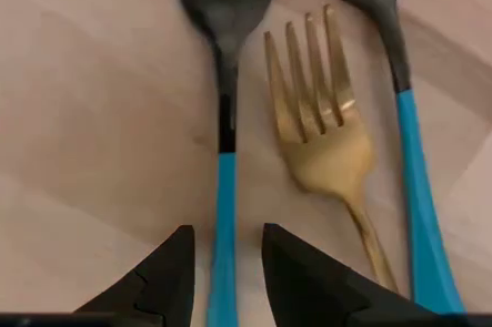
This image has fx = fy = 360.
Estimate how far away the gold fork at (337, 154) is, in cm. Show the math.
True size ≈ 2.4 cm
Endpoints: (289, 169), (371, 145)
Size in the image = sqrt((371 - 289)^2 + (169 - 145)^2) = 85 px
Distance = focal length * true size / size in the image = 360 * 2.4 / 85 = 10.2 cm
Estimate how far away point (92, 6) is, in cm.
9.4
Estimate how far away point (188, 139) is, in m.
0.102
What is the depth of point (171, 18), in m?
0.095
